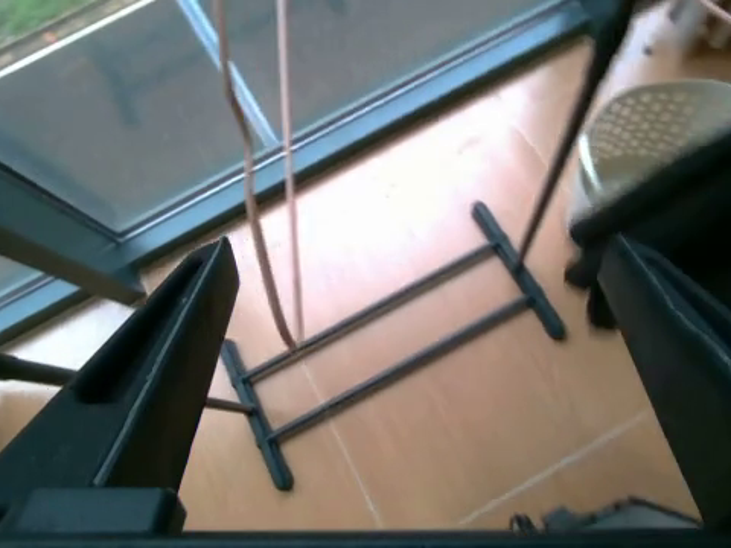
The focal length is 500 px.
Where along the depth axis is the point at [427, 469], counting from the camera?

I'd say 1.13 meters.

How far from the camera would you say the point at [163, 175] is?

1.29 meters, roughly.

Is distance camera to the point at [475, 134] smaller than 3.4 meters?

yep

